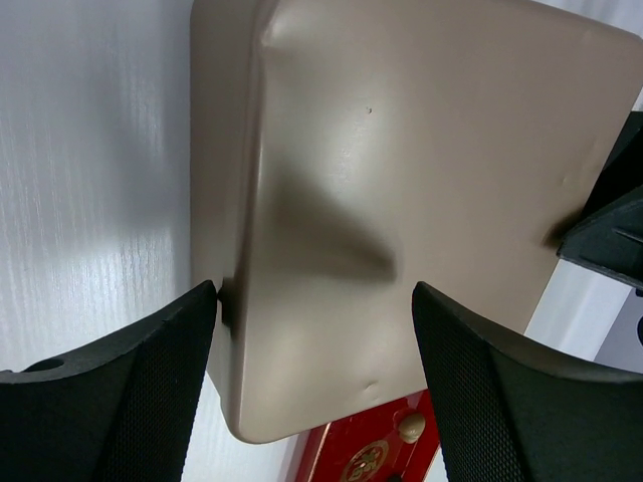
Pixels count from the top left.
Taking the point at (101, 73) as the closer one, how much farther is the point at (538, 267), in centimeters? 6.6 cm
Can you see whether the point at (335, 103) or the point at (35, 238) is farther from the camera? the point at (35, 238)
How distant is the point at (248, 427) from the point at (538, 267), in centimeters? 15.9 cm
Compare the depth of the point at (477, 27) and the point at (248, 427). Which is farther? the point at (248, 427)
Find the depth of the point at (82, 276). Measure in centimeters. 15.9 cm
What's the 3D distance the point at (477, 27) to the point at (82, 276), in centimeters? 17.0 cm
